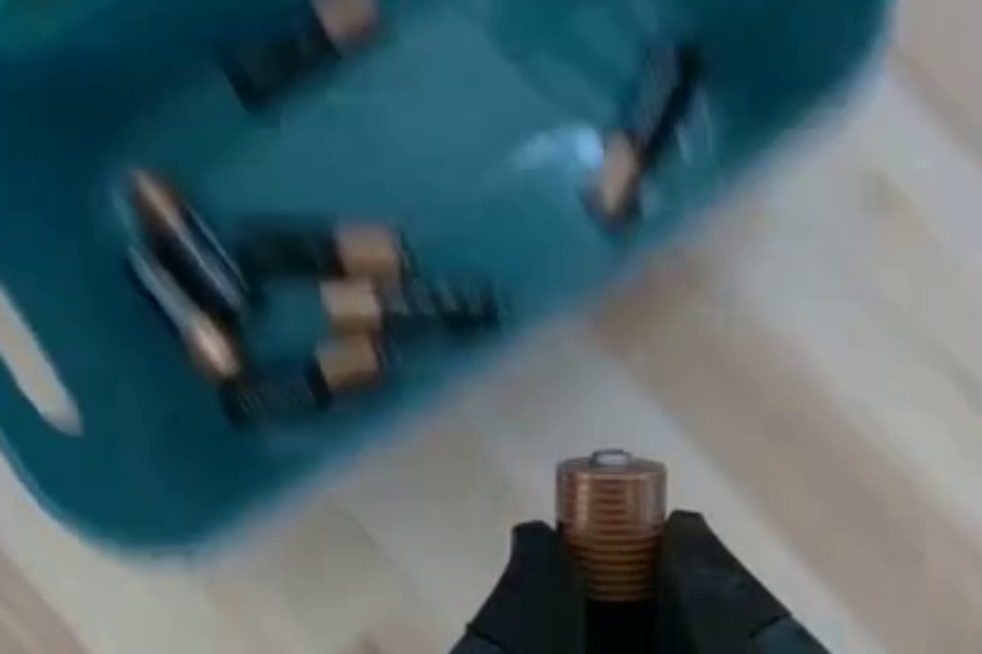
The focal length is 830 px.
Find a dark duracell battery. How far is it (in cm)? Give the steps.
Position in the image: (660, 102)
Edges: (599, 216), (684, 47)
Apparent size = sqrt((684 - 599)^2 + (216 - 47)^2) = 189 px
Actual size: about 5.1 cm
Distance from the camera = focal length * actual size / apparent size = 830 * 5.1 / 189 = 22.4 cm
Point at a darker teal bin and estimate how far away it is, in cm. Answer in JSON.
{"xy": [435, 142], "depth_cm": 23.7}
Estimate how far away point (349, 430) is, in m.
0.239
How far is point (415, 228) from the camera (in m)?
0.238
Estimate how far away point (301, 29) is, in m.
0.240
